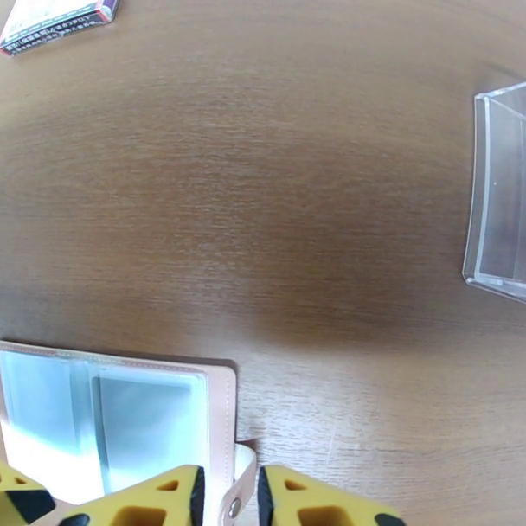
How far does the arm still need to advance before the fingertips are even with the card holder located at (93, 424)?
That'd be 6.5cm.
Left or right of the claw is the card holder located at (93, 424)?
Pretty sure it's left.
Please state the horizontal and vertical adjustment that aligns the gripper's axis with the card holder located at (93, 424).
It's 8.3cm to the left and 6.3cm down.
